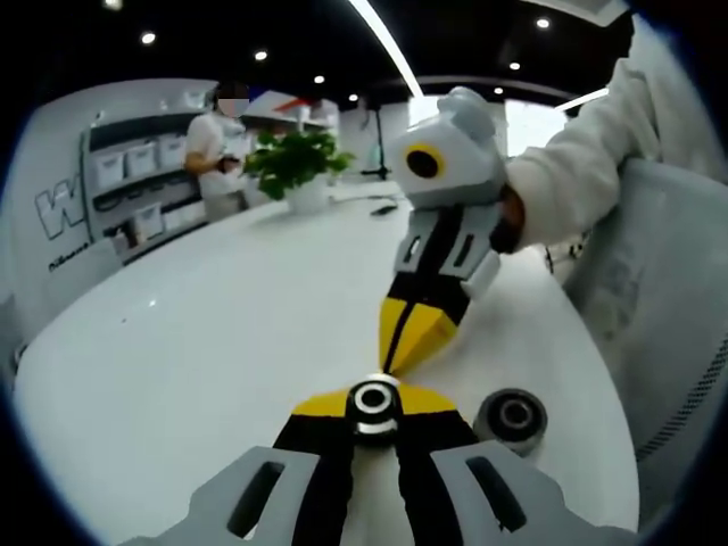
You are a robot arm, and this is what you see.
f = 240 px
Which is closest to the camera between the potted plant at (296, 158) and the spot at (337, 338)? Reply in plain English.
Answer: It looks like the spot at (337, 338) is nearer.
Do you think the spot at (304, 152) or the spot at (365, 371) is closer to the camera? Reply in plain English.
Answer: The spot at (365, 371), by the look of it.
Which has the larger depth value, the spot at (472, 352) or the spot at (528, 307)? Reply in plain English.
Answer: Looks like the spot at (528, 307).
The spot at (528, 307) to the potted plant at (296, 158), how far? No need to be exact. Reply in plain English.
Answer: 69 cm or so.
